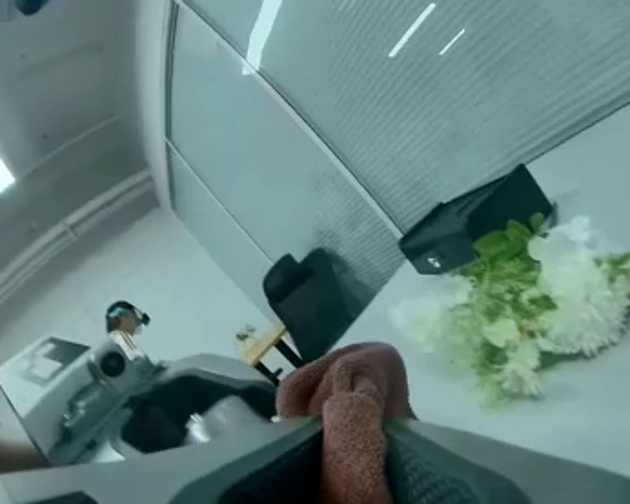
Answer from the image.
**Estimate how far from the lens the rust-brown terry cloth at (348, 432) is. A rough figure will do. Reply in plain English.**
That's 0.07 meters.

**Which is nearer to the camera, would you say: point (257, 272) or point (201, 304)? Reply in plain English.**
Point (257, 272), by the look of it.

**How far from the camera would you say point (177, 246) is? A rough figure will do. Reply in plain English.**
It's about 2.94 meters away.

**How far into the scene is point (343, 321), counting from the camera? A rough figure will do. Reply in plain English.**
I'd say 1.35 meters.

**Okay, point (346, 410) versus point (476, 277): which one's closer to the camera? Reply in plain English.**
Looks like point (346, 410).

**Compute the depth of point (569, 231) in camera coordinates. A rough figure will do. Reply in plain English.**
It's about 0.14 meters away.

